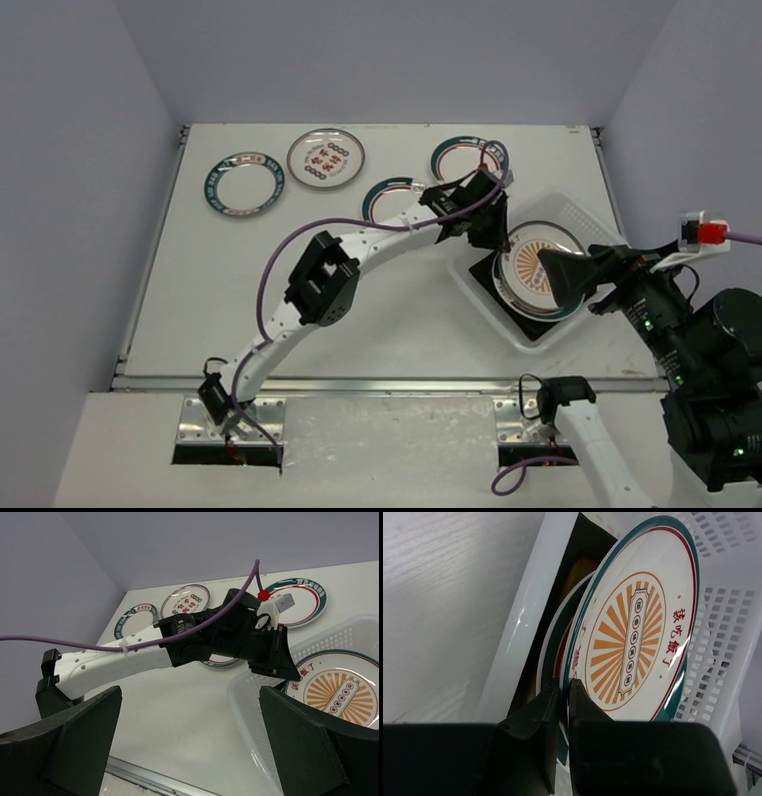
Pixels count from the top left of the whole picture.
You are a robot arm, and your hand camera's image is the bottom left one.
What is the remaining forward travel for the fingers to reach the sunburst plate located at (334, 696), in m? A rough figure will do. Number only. 0.15
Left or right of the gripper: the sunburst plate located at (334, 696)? right
